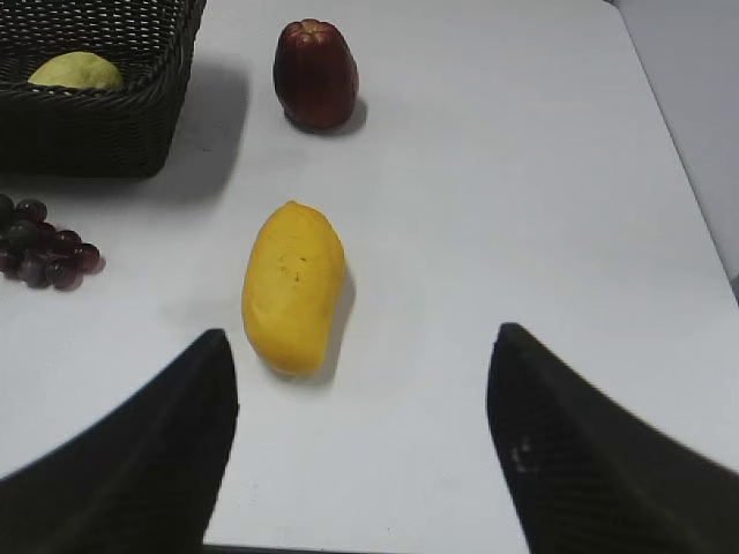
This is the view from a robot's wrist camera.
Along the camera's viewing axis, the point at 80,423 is 34.2 cm out.
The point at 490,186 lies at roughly 45.1 cm from the camera.
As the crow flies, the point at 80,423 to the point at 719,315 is 40.9 cm.
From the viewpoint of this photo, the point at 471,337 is 36.8 cm away.
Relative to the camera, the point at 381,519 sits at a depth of 30.8 cm.
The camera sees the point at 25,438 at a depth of 33.7 cm.
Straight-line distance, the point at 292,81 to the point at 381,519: 33.0 cm.
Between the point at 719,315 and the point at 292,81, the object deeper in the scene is the point at 292,81.
